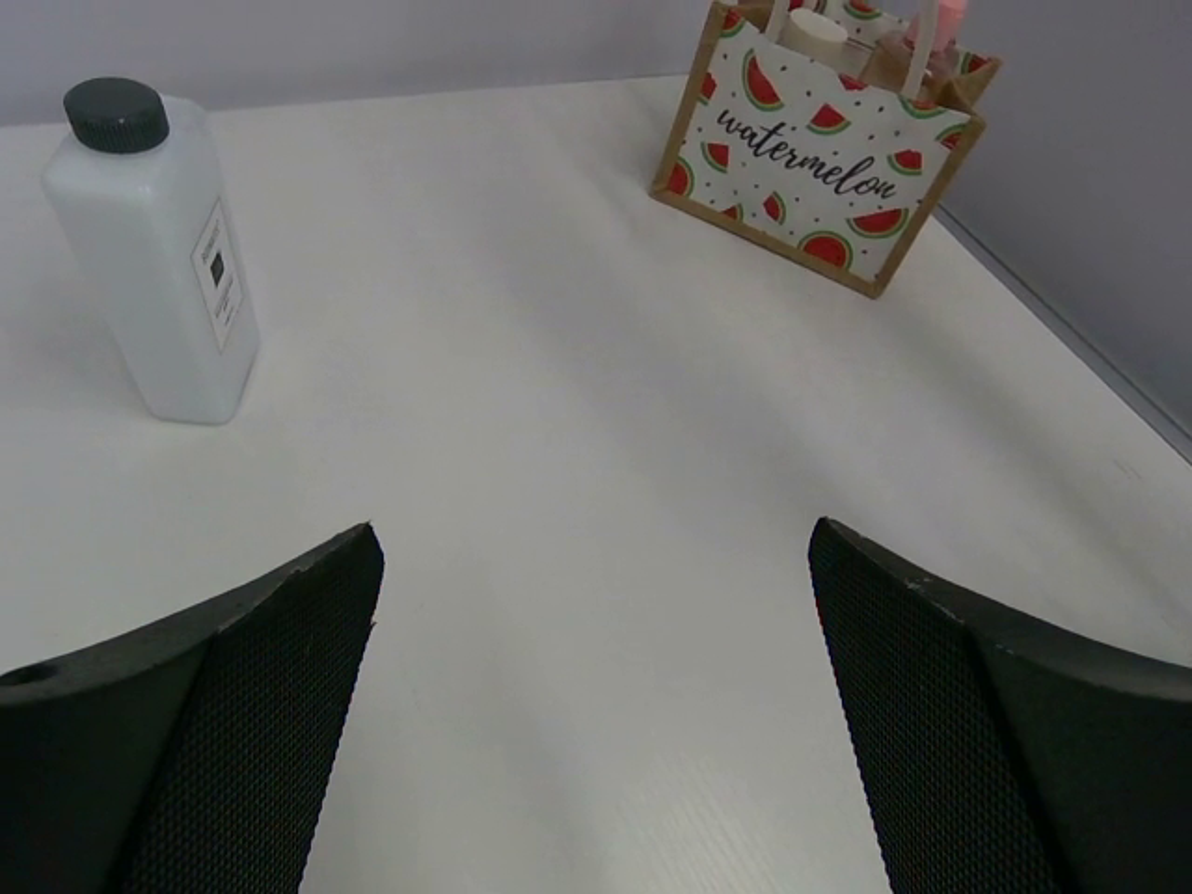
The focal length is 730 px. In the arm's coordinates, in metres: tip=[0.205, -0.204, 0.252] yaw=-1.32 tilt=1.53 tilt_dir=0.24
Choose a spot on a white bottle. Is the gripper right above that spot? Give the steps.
White bottle: pixel (159, 261)
Where the gripper would land: (496, 790)
Gap right in the picture: about -0.169 m
Gap up in the picture: about 0.174 m
Picture right, in the arm's axes = (cos(yaw), sin(yaw)) = (cos(-1.32), sin(-1.32)) = (0.248, -0.969)
Picture up, in the arm's axes = (-sin(yaw), cos(yaw)) = (0.969, 0.248)
Move = gap right * picture right + gap up * picture up = -0.169 * (0.248, -0.969) + 0.174 * (0.969, 0.248) = (0.127, 0.207) m
Target = tip + move = (0.205, -0.204) + (0.127, 0.207) = (0.332, 0.003) m
Length of the move = sqrt(0.127^2 + 0.207^2) = 0.243 m
Lined up (within 0.02 m)? 0.243 >= 0.02, so no
